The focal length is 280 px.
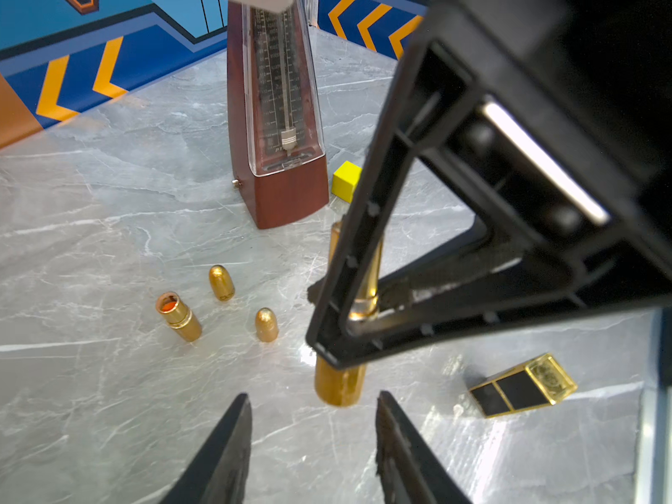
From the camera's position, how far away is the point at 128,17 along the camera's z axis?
1.333 ft

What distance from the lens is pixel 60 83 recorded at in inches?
14.90

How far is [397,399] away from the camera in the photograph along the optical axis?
0.240 m

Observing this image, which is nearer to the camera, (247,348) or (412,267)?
(412,267)

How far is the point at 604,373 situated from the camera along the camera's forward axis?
0.898ft

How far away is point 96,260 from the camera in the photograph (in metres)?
0.270

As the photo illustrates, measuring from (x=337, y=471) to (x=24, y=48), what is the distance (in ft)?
1.905

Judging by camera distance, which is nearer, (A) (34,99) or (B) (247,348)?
(B) (247,348)

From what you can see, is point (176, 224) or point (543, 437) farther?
point (176, 224)

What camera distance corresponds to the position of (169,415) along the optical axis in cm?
21.2

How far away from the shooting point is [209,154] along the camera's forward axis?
367 mm

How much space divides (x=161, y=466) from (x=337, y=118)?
433 millimetres

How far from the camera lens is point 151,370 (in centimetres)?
22.6

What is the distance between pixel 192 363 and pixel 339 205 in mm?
219

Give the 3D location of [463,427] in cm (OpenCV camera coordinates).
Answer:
(10.0, 13.1, 23.6)

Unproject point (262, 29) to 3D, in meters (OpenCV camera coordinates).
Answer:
(-0.054, -0.150, 0.197)

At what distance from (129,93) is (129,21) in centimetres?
10.0
